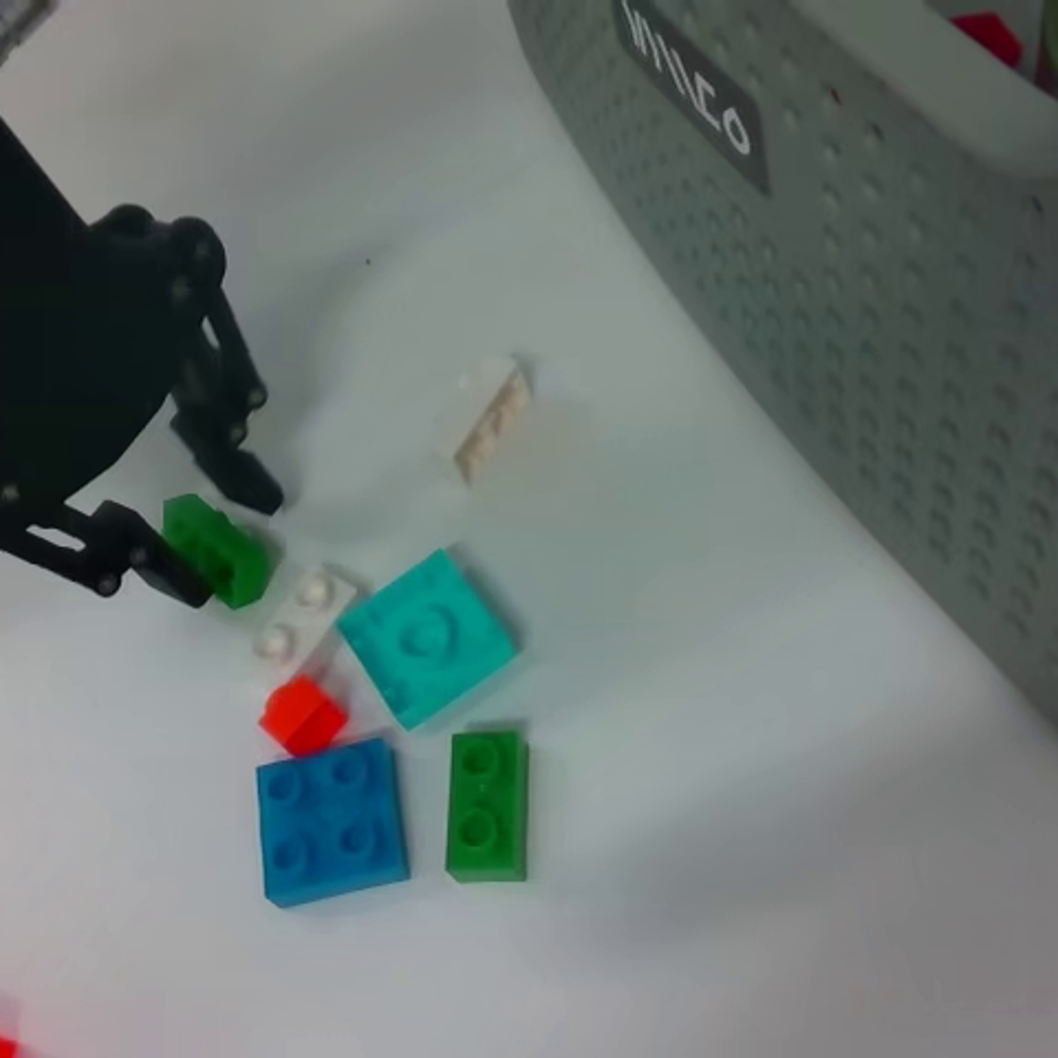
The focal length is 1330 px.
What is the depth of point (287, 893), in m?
0.293
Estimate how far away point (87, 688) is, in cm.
34.6
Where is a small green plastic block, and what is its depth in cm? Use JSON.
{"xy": [219, 549], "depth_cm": 33.6}
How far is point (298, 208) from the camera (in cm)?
40.6
